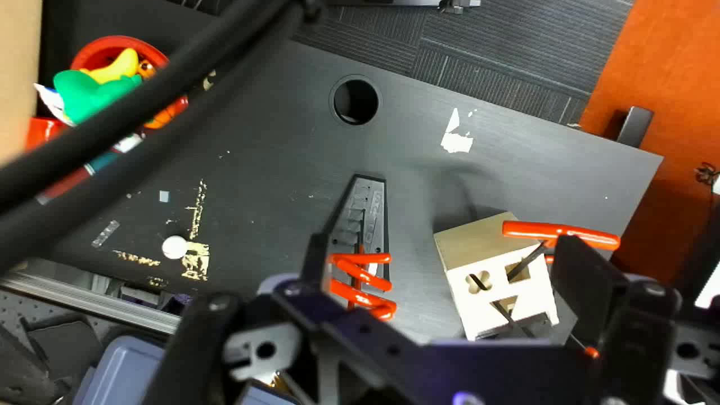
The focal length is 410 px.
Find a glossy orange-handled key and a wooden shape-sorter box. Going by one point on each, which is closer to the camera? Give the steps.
Glossy orange-handled key: pixel (516, 228), depth ≈ 48.9 cm
Wooden shape-sorter box: pixel (478, 252), depth ≈ 62.5 cm
Comparison: 48.9 < 62.5
Closer to the camera: glossy orange-handled key
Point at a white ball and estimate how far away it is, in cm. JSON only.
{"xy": [176, 243], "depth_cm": 74.2}
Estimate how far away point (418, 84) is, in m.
0.662
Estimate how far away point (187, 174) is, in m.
0.716
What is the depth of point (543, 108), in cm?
140.1
